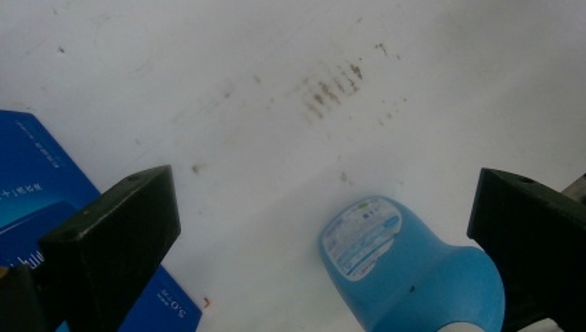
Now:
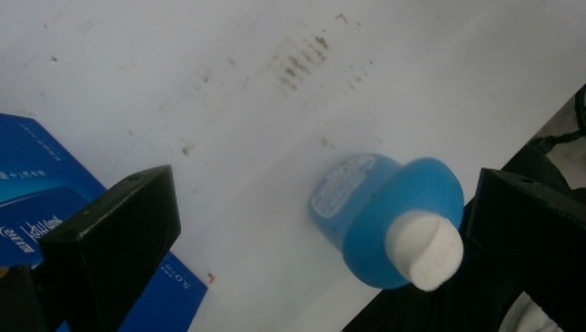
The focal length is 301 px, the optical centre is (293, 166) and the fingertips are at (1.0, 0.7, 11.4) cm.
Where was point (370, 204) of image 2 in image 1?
[409, 298]
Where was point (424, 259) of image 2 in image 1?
out of view
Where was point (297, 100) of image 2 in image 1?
[322, 130]
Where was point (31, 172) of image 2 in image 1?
[25, 187]
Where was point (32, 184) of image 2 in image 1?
[25, 203]
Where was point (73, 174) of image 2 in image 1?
[72, 185]
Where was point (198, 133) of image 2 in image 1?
[211, 151]
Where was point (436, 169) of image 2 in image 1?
[481, 267]
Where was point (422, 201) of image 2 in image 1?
[468, 310]
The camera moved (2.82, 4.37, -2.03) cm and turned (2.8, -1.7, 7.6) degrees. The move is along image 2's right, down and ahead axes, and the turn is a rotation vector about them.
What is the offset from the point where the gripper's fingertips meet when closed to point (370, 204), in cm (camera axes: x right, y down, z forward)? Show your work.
In image 1: (409, 298)
Lens distortion: small
Corrected for the turn = (409, 298) rotated by (-2.8, 1.7, -7.6) degrees = (440, 300)
Disparity in y = 300 − 204 = 96 px
Pixels from centre = 300 − 166 = 134 px
Depth = (focal length × move down − pixels from centre × move ahead) ÷ disparity = (301 × 4.37 − 134 × (-2.03)) ÷ 96 = (1315.37 − (-272.02)) ÷ 96 = 1587.39 ÷ 96 = 16.5 cm
Right of the camera = (x − centre x) × depth ÷ focal length = (370 − 293) × 16.5 ÷ 301 = 4.2 cm
Down from the camera = (y − centre y) × depth ÷ focal length = (204 − 166) × 16.5 ÷ 301 = 2.1 cm
From the fingertips = (right, down, depth) − fingertips = (4.2, 2.1, 16.5) − (1.0, 0.7, 11.4) = (3.2, 1.4, 5.1) cm
Between the fingers? no
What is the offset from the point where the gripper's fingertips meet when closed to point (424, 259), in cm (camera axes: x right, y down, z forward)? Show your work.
In image 1: out of view, so can't triangulate
Depth ≈ 12.5 cm
Right of the camera = (x − centre x) × depth ÷ focal length = (424 − 293) × 12.5 ÷ 301 = 5.4 cm
Down from the camera = (y − centre y) × depth ÷ focal length = (259 − 166) × 12.5 ÷ 301 = 3.9 cm
From the fingertips = (right, down, depth) − fingertips = (5.4, 3.9, 12.5) − (1.0, 0.7, 11.4) = (4.4, 3.2, 1.1) cm
Between the fingers? no
